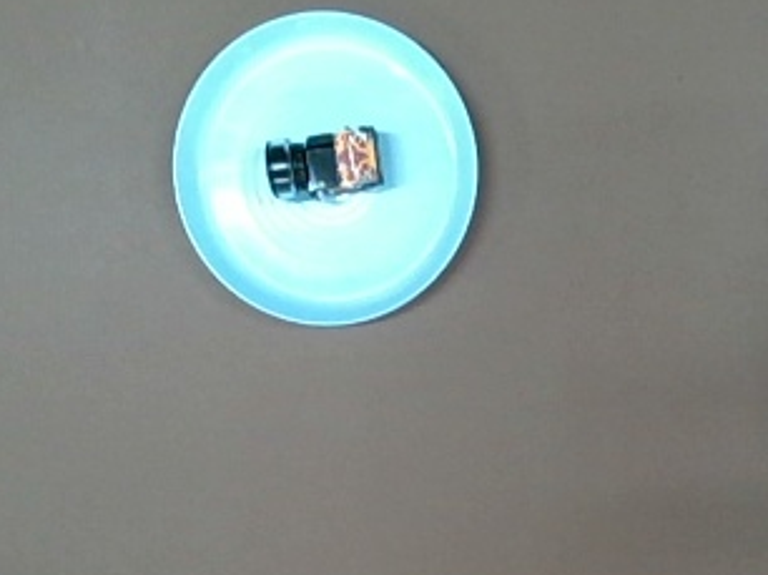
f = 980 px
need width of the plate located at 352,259 18.4cm
